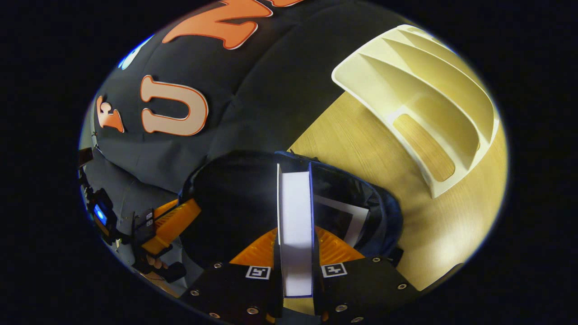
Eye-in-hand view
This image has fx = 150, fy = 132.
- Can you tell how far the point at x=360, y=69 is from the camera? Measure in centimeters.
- ~18.1 cm
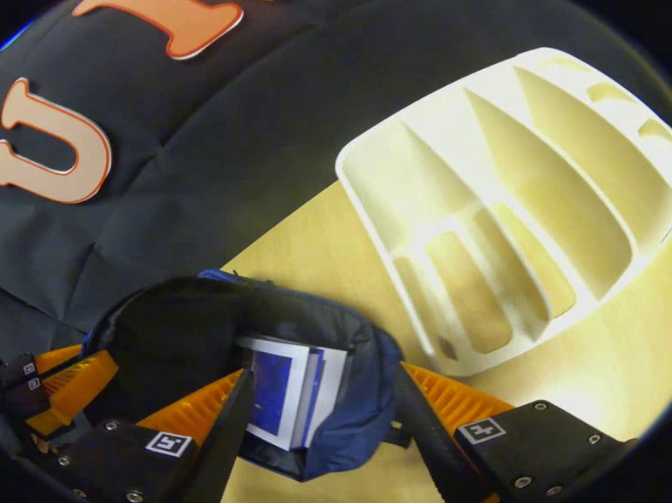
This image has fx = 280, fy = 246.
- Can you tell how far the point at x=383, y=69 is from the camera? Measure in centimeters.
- ~33.9 cm
